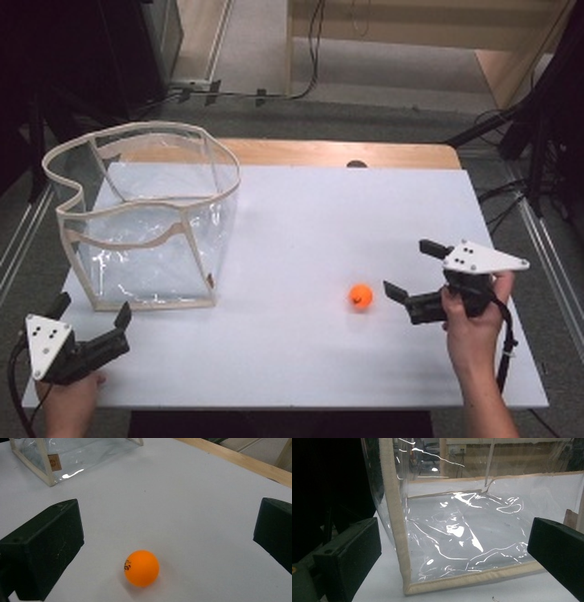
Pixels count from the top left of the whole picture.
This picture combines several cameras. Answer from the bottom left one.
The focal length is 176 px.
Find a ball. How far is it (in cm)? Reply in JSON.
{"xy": [142, 567], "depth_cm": 18.5}
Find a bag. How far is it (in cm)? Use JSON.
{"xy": [72, 443], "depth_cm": 45.6}
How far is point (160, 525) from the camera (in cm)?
27.2
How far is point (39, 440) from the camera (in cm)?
28.9
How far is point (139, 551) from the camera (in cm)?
20.0
